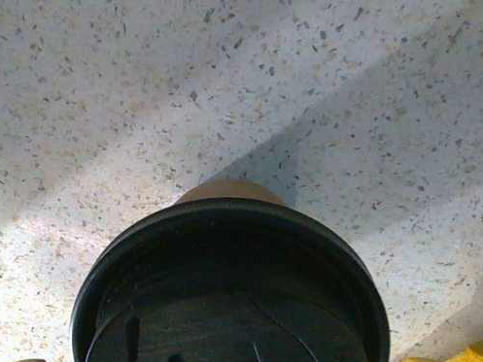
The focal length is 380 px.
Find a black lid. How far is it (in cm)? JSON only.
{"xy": [230, 322], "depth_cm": 8.5}
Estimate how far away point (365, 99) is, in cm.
16.4
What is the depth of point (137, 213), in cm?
18.9
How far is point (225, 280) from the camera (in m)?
0.083
